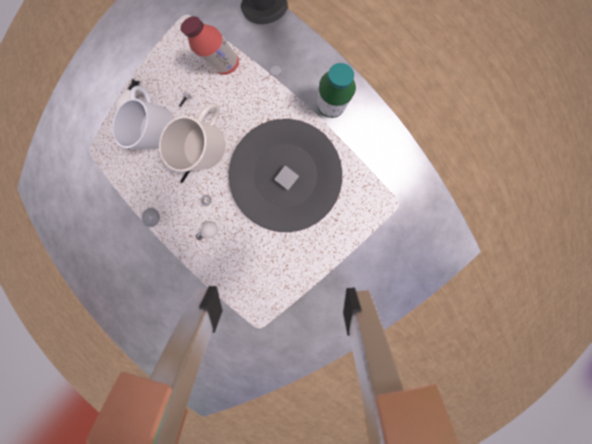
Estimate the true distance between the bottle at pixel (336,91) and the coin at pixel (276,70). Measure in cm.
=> 18.1
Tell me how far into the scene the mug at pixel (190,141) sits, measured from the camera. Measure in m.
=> 0.421
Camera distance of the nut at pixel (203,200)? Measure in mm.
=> 445
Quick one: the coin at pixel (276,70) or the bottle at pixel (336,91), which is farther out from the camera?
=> coin
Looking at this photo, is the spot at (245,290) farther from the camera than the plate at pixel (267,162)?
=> yes
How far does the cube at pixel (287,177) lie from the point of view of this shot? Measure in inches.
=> 15.7
